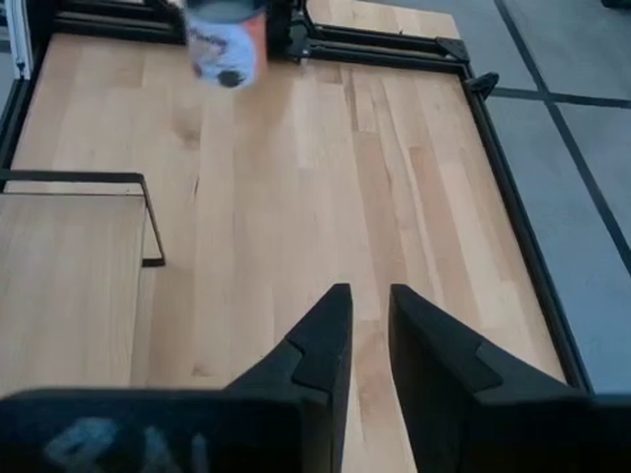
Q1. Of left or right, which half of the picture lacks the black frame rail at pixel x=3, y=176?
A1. right

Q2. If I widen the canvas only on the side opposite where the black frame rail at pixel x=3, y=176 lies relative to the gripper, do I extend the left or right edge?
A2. right

